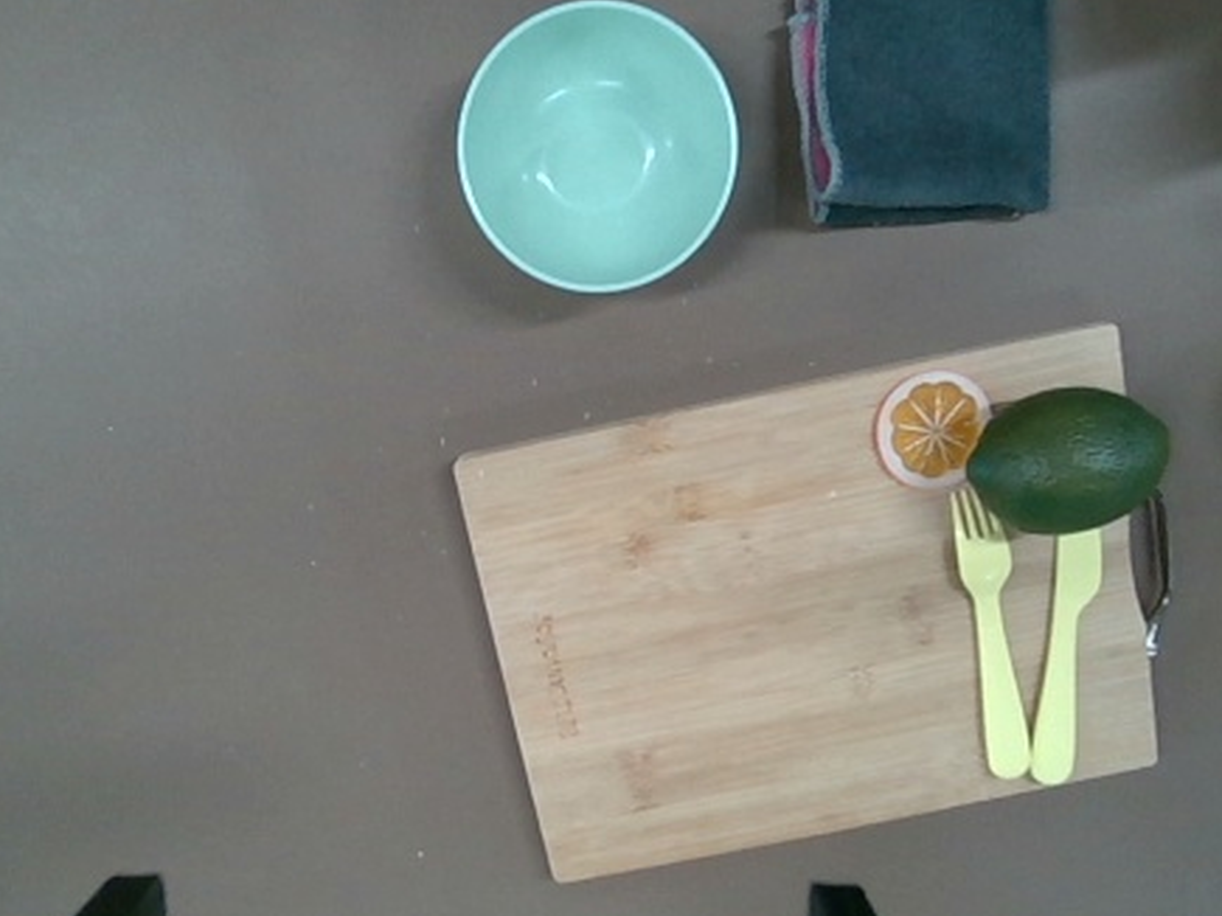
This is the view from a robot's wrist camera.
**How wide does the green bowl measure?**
12 cm

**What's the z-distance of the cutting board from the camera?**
55 cm

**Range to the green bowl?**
50 cm

